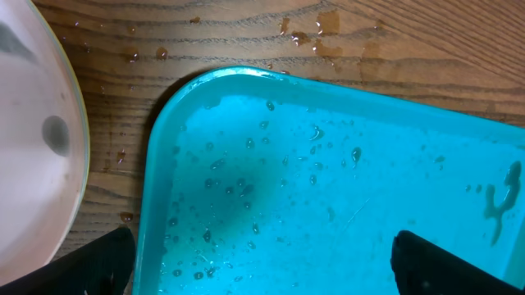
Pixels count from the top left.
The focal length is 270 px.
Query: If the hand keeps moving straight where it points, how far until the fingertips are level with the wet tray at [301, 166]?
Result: 8.4 cm or so.
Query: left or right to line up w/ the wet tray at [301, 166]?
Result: Should be right.
